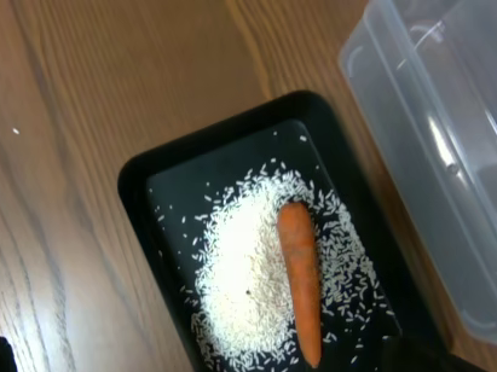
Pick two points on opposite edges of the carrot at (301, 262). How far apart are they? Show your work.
Physical size ≈ 13.5 cm
Endpoints: (291, 203), (319, 361)
Size in the image = sqrt((319 - 291)^2 + (361 - 203)^2) = 160 px
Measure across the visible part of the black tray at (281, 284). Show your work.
Physical size ≈ 20.1 cm
Endpoints: (177, 329), (392, 238)
Size in the image = sqrt((392 - 177)^2 + (329 - 238)^2) = 233 px
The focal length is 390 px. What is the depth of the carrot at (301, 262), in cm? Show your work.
Depth = focal length * physical size / size in the image = 390 * 13.5 / 160 = 32.9 cm
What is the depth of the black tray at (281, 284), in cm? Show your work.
Depth = focal length * physical size / size in the image = 390 * 20.1 / 233 = 33.6 cm
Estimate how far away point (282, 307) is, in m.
0.338
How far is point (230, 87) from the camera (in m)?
0.364
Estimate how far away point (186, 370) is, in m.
0.331
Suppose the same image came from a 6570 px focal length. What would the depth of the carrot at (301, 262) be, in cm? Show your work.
Depth = focal length * physical size / size in the image = 6570 * 13.5 / 160 = 554.3 cm
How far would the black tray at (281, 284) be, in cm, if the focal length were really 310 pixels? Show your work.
Depth = focal length * physical size / size in the image = 310 * 20.1 / 233 = 26.7 cm
